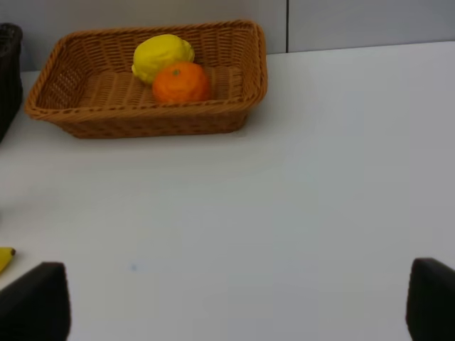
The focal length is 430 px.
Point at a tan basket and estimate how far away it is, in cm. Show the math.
Position in the image: (84, 117)
Edges: (30, 90), (267, 74)
Apparent span = √((267 − 30)² + (90 − 74)²) = 238 px
True span ≈ 30.1 cm
Distance = focal length × true span / apparent span = 430 × 30.1 / 238 = 54.4 cm
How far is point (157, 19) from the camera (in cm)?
64.2
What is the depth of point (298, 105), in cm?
59.3
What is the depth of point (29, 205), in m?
0.51
